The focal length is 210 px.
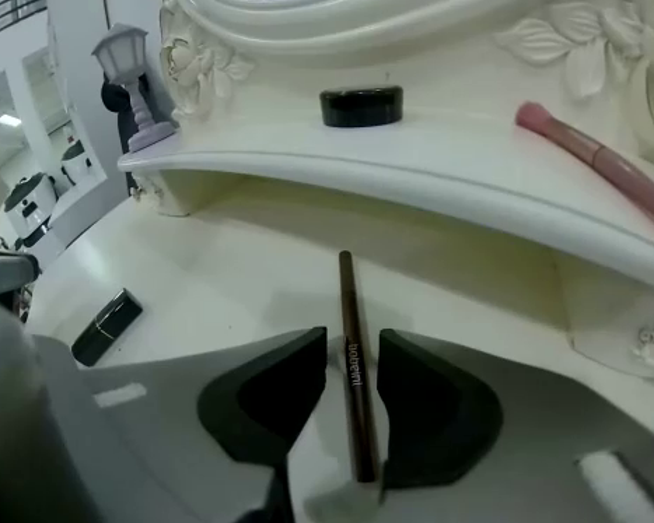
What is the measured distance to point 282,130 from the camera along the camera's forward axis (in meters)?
0.117

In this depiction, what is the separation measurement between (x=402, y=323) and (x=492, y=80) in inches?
6.57

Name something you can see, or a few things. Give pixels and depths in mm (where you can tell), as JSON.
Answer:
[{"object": "long pink tube", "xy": [605, 169]}, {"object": "round black compact", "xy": [360, 105], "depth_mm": 88}, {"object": "raised white shelf", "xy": [472, 192], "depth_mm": 47}, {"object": "thin brown makeup pencil", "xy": [353, 365], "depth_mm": 106}]

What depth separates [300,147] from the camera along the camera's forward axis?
87 mm

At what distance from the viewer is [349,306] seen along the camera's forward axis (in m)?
0.126

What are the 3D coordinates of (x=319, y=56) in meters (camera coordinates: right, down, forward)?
(-0.011, -0.161, 0.123)

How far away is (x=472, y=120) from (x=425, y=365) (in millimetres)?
134

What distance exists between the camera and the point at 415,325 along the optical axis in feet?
0.376

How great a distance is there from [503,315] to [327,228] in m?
0.149

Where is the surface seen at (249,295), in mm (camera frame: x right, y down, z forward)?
(-55, 25, 152)

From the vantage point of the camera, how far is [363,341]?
4.60 inches

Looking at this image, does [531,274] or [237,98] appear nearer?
[531,274]

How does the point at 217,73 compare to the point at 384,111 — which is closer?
the point at 384,111

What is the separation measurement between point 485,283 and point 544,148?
9.1cm

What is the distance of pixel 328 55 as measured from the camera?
0.118 m

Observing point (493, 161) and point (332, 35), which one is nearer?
point (493, 161)

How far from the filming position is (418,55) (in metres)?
0.094

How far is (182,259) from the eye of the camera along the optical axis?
0.194 meters
